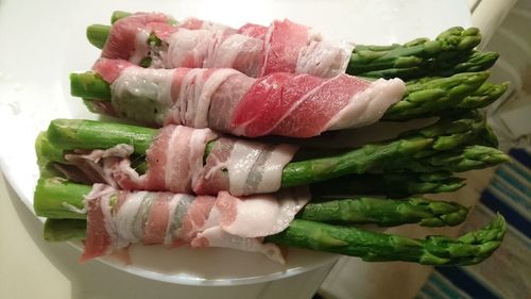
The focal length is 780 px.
<question>Is it point (387, 7) or the pink bacon slice at (249, 100) that's farther from the camera?</question>
<answer>point (387, 7)</answer>
<question>depth of the asparagus spear at (331, 238)
(in centimeters)</question>
<answer>29.3</answer>
<question>What's the z-distance of the bundle of asparagus at (327, 168) from the camera? (in centimeters)</question>
<answer>30.0</answer>
